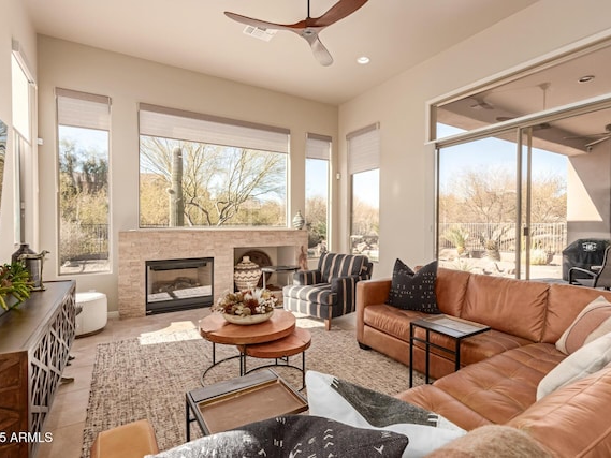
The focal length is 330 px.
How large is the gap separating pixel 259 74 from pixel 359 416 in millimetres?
5183

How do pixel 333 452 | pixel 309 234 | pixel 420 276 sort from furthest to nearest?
pixel 309 234 → pixel 420 276 → pixel 333 452

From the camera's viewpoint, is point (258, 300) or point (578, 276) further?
point (578, 276)

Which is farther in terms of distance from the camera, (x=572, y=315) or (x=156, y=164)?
(x=156, y=164)

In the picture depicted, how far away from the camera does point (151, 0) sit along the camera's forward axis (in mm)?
3470

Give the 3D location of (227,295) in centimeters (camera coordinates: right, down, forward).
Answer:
(-63, 54, 274)

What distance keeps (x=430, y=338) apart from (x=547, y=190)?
2.29 metres

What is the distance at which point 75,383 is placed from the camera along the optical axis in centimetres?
270

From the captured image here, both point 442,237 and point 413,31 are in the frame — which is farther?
point 442,237

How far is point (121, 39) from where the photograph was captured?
165 inches

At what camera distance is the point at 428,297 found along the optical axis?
3.01 m

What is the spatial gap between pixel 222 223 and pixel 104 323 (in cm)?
214

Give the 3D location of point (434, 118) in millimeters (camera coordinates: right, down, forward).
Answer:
(1804, -1543, 4600)

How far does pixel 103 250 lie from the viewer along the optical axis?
14.9ft

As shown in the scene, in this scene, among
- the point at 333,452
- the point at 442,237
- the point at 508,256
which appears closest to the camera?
the point at 333,452

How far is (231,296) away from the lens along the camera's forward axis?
2697 millimetres

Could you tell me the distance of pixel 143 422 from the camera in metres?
1.25

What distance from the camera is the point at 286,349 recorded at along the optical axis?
7.52ft

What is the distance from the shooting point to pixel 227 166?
5.45 m

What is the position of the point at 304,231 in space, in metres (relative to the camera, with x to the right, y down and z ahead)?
(-0.01, 0.04, 5.79)

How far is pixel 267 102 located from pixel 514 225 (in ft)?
13.7

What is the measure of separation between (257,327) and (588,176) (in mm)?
3408

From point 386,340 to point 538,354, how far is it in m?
1.20
